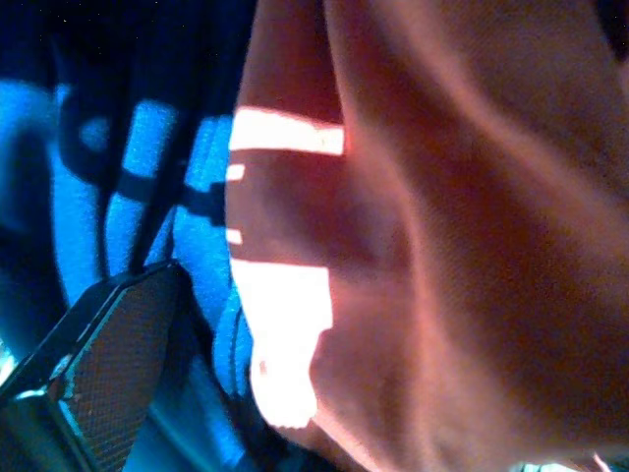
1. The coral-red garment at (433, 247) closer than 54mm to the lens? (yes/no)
No.
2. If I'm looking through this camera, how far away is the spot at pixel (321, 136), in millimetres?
86mm.
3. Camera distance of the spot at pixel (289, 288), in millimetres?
87mm.
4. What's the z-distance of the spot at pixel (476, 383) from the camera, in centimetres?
7.8cm.
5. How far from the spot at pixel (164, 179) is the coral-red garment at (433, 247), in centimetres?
6.5cm.
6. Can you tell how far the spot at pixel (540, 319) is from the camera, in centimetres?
7.8cm.
